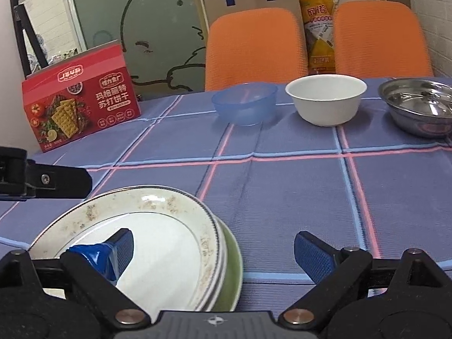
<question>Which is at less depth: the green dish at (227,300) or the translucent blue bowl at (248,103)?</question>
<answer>Going with the green dish.</answer>
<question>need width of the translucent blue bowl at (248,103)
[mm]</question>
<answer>About 87 mm, judging by the image.</answer>
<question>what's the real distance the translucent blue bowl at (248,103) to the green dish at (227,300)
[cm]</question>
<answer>Roughly 28.0 cm in a straight line.</answer>
